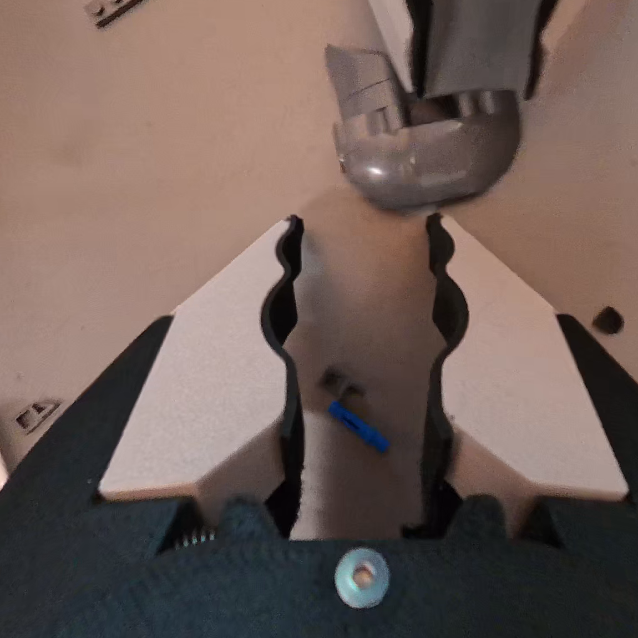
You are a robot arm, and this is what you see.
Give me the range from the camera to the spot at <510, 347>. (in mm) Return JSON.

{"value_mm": 82}

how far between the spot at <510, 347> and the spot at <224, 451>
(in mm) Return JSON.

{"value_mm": 53}

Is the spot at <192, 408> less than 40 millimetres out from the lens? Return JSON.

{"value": false}

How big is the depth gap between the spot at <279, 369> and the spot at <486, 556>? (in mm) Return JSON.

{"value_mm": 30}

